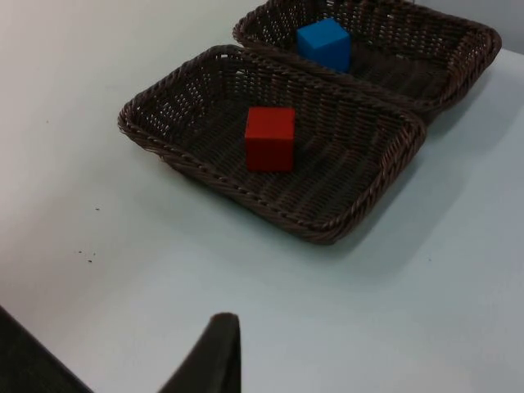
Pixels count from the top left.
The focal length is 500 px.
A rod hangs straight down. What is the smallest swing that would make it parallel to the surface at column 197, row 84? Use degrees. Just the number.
18
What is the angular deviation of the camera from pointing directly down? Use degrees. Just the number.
43
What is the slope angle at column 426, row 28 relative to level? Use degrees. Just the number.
73
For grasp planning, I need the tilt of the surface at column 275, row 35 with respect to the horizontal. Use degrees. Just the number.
69
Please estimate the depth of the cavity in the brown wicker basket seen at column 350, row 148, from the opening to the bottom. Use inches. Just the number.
2.0
